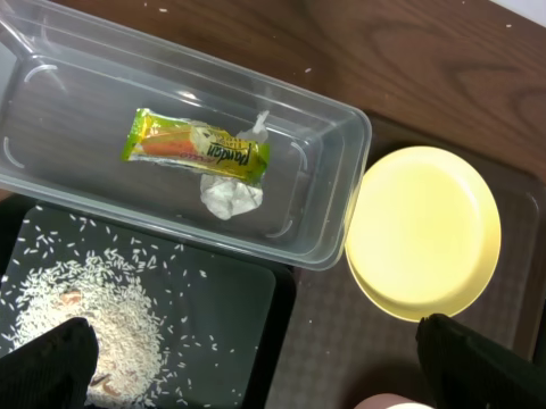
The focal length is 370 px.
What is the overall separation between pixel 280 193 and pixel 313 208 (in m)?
0.041

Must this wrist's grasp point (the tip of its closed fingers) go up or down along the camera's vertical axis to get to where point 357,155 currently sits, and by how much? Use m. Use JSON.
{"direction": "up", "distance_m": 0.074}

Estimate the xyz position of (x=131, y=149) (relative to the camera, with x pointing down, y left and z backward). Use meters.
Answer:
(-0.052, 0.134, -0.341)

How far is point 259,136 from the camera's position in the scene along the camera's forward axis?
34.4cm

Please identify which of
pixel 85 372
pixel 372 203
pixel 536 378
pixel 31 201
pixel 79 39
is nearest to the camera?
pixel 536 378

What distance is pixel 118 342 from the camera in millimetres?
344

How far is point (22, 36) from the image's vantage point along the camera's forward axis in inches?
12.18

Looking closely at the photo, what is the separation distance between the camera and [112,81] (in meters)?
0.355

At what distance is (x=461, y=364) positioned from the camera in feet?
0.263

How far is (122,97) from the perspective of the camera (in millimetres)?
357

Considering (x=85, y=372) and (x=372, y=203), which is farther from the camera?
(x=372, y=203)

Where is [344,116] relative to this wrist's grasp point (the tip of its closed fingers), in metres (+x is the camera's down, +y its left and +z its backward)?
(-0.106, -0.064, -0.212)

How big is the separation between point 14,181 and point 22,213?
53mm

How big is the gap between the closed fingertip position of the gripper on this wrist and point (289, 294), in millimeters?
297

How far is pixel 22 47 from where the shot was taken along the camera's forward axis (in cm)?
31.9

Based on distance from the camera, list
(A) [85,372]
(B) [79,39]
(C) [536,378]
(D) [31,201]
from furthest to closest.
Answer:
(D) [31,201] → (B) [79,39] → (A) [85,372] → (C) [536,378]

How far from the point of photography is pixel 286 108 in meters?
0.342

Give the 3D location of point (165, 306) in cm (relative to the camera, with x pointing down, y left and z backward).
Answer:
(10.0, 10.6, -35.7)

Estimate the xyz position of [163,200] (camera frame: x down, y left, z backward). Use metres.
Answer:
(-0.004, 0.109, -0.360)

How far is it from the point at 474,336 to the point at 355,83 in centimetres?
37.7

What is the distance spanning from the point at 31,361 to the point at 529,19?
0.606m

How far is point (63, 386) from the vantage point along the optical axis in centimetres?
7.9

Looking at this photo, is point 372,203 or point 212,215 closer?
point 212,215

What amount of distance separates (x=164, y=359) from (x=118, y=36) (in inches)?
11.62

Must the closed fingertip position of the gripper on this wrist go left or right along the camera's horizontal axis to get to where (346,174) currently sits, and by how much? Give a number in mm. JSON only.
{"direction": "right", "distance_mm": 67}

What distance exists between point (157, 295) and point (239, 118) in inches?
7.70

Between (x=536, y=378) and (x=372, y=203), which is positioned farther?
(x=372, y=203)
